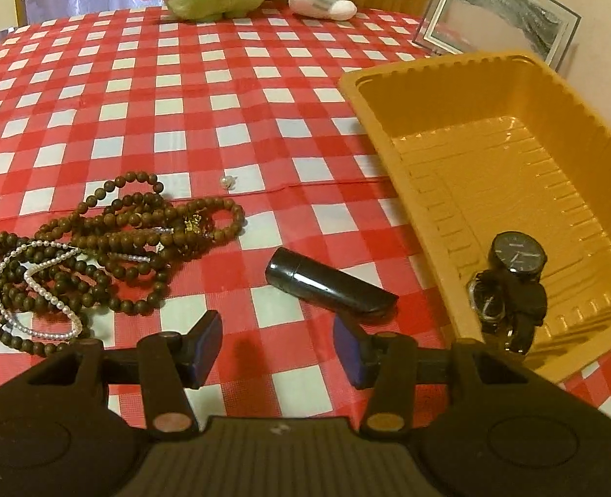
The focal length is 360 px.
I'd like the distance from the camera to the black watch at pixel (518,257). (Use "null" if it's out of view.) 20.6 cm
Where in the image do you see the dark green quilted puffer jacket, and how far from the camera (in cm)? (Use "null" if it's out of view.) null
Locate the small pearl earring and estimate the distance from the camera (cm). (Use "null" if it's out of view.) (227,181), 25.4 cm
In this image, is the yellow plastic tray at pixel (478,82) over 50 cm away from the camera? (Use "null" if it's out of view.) No
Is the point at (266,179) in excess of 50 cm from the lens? No
